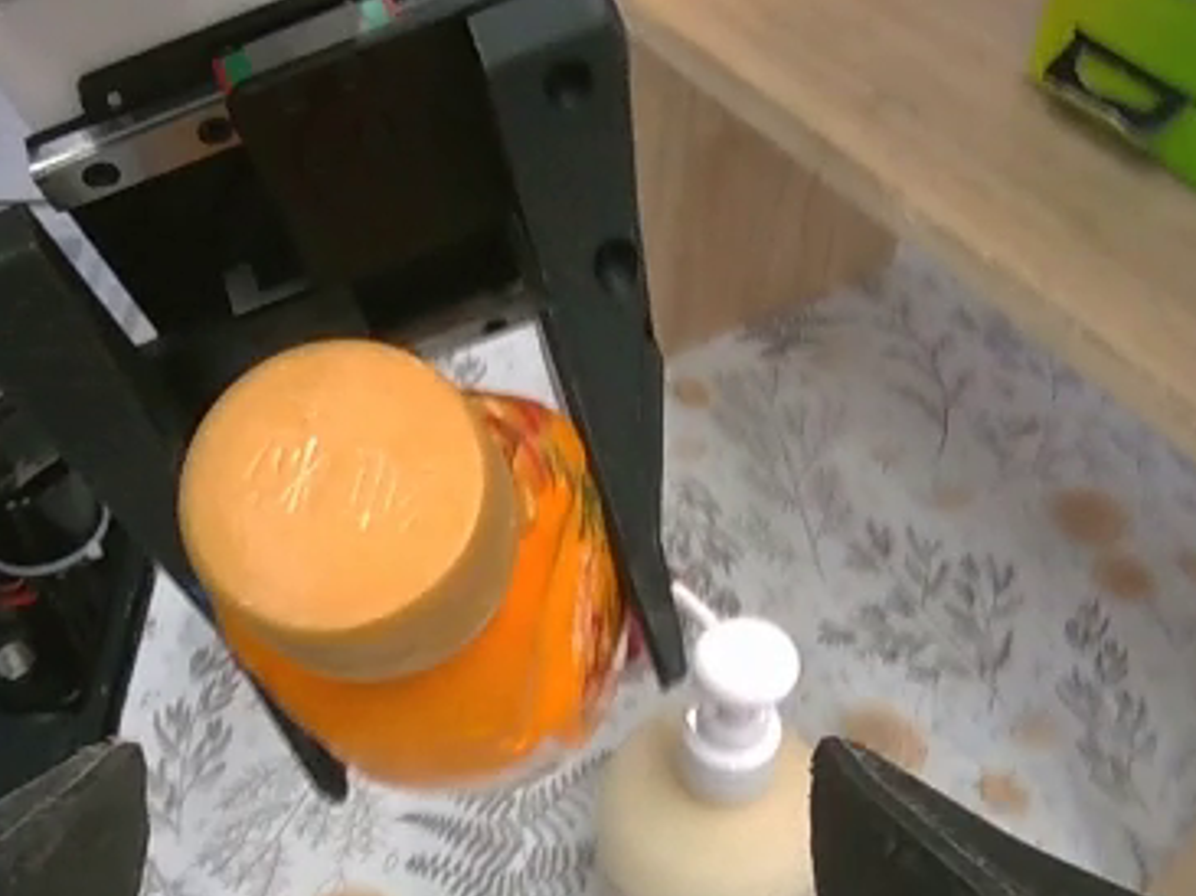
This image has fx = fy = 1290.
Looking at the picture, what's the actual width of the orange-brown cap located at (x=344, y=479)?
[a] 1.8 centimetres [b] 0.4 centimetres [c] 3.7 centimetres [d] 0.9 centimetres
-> c
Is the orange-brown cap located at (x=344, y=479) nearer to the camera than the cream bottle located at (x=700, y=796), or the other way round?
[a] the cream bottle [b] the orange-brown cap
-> b
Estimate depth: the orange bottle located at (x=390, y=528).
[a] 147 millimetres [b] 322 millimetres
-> a
